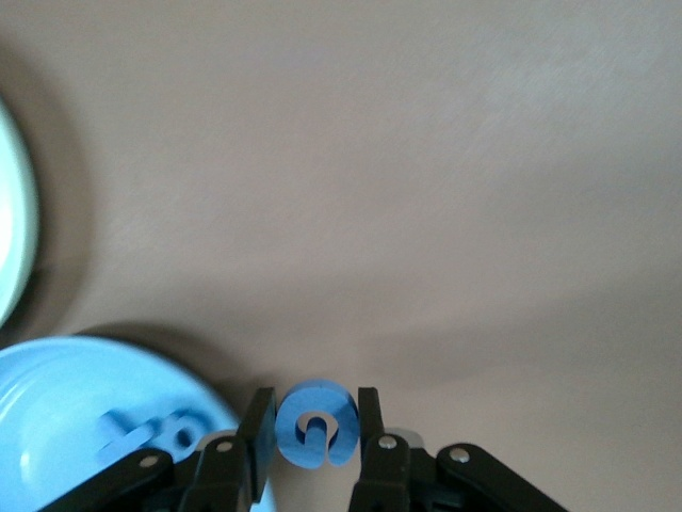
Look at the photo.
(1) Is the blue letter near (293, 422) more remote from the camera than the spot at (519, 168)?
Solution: No.
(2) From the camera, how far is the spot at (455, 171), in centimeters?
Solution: 20.3
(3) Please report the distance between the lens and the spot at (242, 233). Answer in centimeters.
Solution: 21.6
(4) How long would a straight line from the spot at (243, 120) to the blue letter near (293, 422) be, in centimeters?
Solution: 14.7
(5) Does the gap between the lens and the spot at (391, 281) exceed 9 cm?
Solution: Yes.
